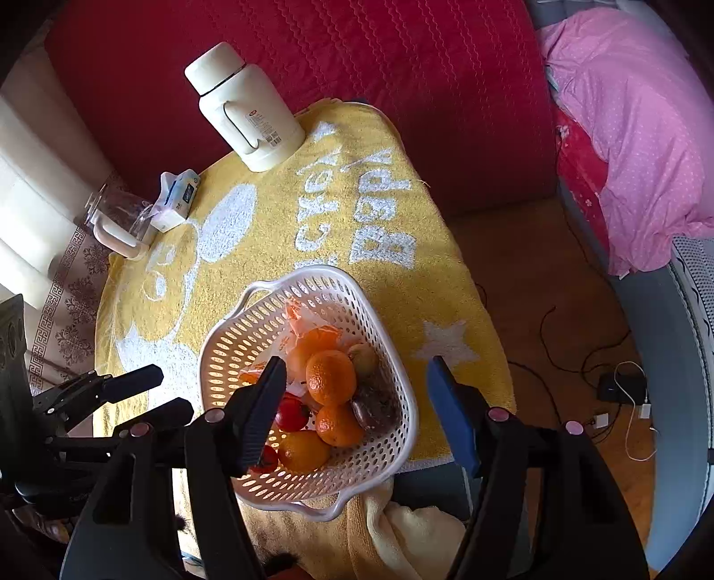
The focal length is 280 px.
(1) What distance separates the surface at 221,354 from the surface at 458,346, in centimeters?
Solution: 21.2 cm
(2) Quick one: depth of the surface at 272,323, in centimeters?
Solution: 24.1 cm
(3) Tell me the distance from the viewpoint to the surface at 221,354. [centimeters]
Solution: 23.0 cm
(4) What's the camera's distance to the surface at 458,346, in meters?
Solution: 0.218 m
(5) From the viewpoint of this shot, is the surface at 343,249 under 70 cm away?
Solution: yep
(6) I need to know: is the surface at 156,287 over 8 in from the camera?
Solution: yep
